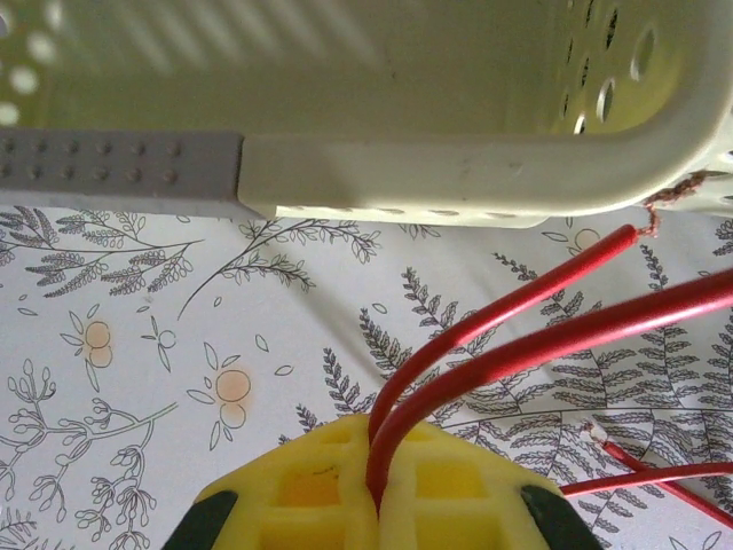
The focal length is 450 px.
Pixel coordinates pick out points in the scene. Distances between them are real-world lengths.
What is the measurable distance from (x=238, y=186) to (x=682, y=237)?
130 mm

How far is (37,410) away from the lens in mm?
167

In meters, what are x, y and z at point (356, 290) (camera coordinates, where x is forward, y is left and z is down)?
(0.148, 0.005, 0.005)

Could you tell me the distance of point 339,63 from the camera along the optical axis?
0.152 meters

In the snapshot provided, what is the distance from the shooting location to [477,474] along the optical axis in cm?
6.8

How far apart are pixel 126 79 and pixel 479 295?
15.3cm

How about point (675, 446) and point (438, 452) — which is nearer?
point (438, 452)

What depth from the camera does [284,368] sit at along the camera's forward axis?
0.151 meters

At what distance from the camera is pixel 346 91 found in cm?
15.1

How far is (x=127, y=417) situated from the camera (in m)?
0.160

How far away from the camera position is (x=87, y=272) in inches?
6.63

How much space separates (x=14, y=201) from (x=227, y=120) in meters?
0.092

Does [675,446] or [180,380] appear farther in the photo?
[180,380]

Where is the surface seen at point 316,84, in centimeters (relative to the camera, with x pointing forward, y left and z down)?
(15.3, 1.8, -6.6)

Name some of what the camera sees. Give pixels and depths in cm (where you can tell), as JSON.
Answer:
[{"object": "pale yellow plastic basket", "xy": [458, 172], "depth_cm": 5.9}, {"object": "thin red wire", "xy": [573, 339]}]

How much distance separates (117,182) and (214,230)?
0.092m

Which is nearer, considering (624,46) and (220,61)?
(624,46)

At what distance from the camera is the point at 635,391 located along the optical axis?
130 mm
